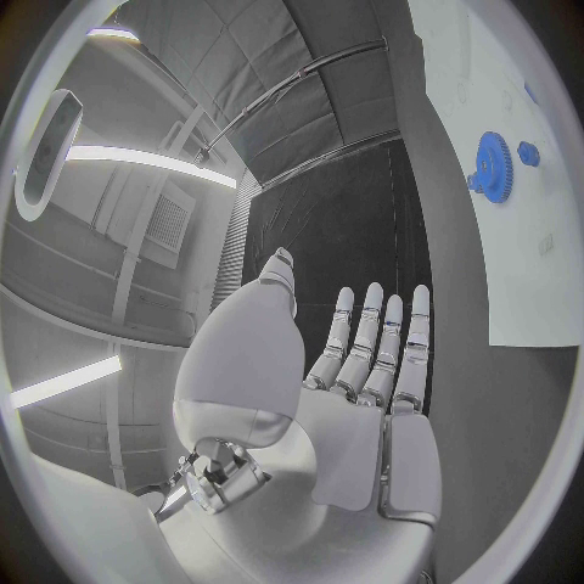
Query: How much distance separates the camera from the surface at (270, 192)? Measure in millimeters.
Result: 1315 millimeters
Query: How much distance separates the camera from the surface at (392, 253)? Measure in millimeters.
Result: 707 millimeters
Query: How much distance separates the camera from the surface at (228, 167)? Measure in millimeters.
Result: 1975 millimeters
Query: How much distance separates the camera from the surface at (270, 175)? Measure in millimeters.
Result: 1300 millimeters
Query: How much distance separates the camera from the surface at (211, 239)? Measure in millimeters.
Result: 1982 millimeters
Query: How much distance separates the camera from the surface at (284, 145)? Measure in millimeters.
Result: 1056 millimeters
